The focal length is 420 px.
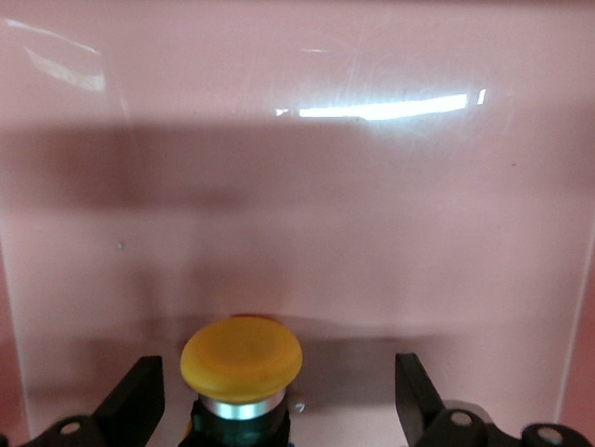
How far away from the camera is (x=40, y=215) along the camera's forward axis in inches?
5.75

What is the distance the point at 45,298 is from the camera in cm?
15.5

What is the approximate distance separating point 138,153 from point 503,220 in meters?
0.127

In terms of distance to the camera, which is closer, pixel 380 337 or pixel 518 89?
pixel 518 89

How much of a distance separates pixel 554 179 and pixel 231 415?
132mm

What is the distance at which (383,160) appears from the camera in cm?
13.8

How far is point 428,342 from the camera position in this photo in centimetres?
15.6

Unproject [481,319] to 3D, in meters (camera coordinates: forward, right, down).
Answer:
(0.153, 0.068, 0.036)

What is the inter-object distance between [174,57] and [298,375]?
0.401ft

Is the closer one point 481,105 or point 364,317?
point 481,105

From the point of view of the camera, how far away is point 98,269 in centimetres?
15.1

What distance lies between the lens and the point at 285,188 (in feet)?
0.463

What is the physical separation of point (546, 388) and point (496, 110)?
0.360ft

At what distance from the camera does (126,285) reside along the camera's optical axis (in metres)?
0.152

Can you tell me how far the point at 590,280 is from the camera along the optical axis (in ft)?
0.477

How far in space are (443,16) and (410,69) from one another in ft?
0.060

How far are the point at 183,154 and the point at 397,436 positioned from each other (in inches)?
5.41

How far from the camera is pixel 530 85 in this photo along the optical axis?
13.0cm

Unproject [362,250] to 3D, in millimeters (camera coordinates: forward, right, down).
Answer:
(147, 23, 9)

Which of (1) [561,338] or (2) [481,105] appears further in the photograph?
(1) [561,338]

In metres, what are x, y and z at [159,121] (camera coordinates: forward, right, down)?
(0.136, -0.045, -0.034)
